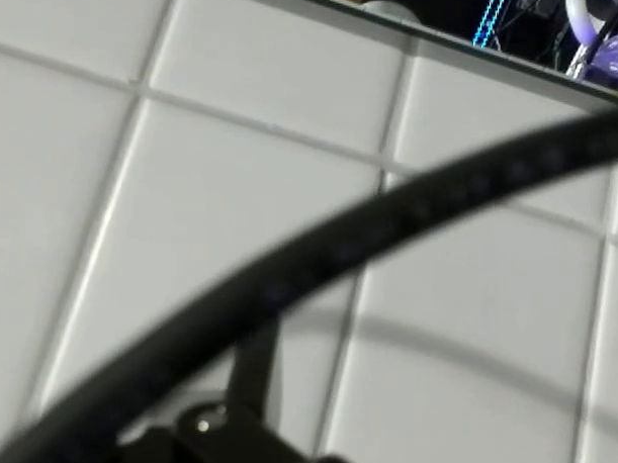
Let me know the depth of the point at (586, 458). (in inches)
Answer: About 8.0 in.
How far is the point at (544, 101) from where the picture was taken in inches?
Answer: About 9.1 in.
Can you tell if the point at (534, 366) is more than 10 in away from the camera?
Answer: No.
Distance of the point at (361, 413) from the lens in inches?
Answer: About 7.7 in.
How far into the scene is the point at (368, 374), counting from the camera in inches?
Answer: About 7.9 in.
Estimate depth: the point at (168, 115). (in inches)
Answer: About 8.1 in.
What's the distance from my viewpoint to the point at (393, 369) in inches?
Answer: About 7.9 in.
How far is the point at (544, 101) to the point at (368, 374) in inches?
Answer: About 4.1 in.
